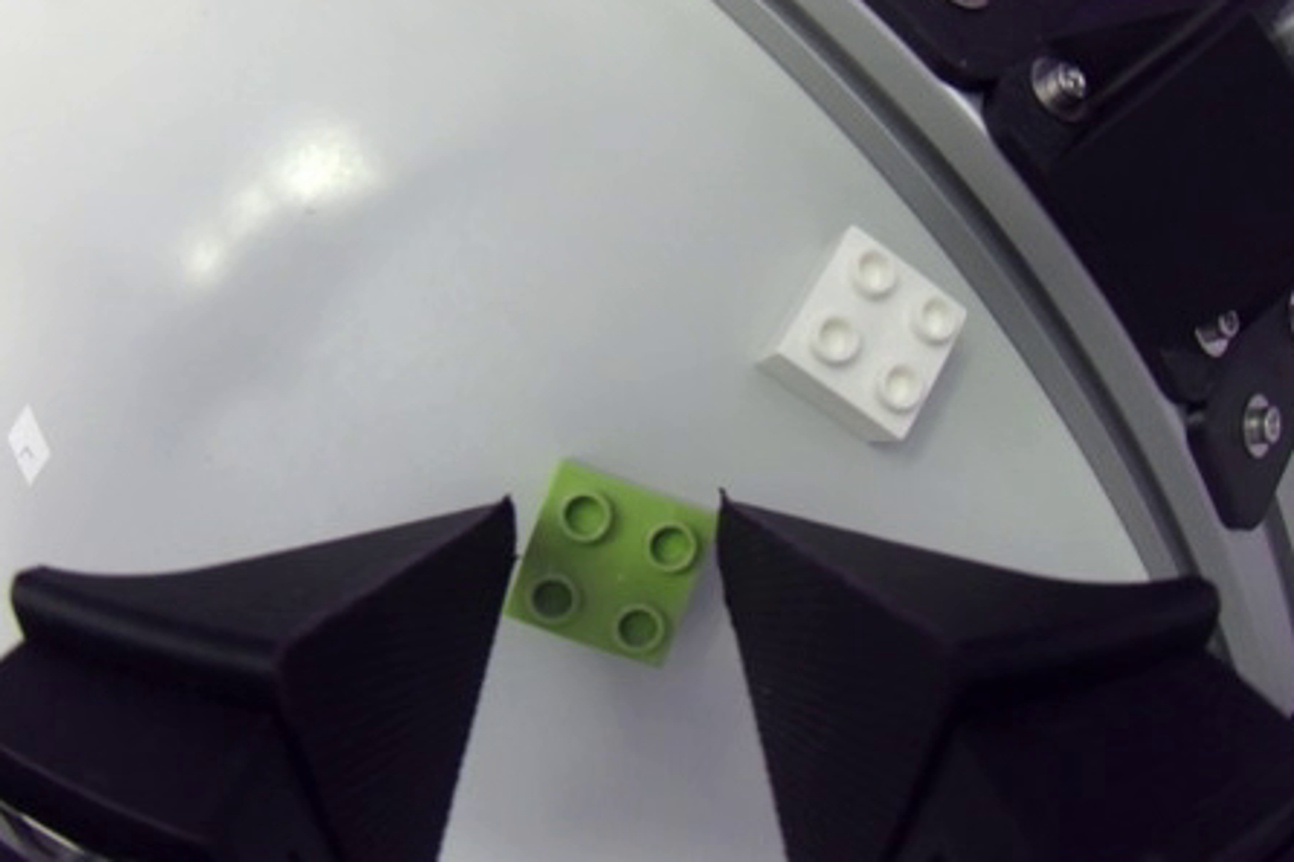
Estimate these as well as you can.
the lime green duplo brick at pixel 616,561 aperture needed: 3.1 centimeters
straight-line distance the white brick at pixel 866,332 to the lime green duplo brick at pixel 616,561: 6.5 centimeters
